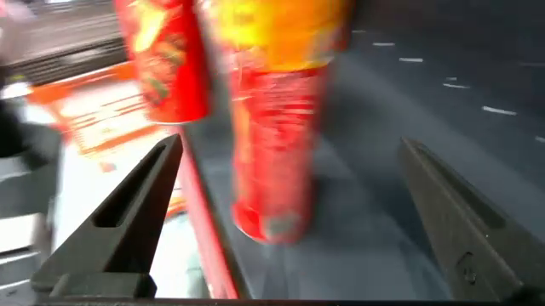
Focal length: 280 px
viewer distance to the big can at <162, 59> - 0.244 meters.
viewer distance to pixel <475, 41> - 0.279 meters.
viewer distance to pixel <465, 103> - 0.306 meters.
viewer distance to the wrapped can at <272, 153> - 0.200 meters.
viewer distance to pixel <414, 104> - 0.369 meters.
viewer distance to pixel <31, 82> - 0.660 meters.
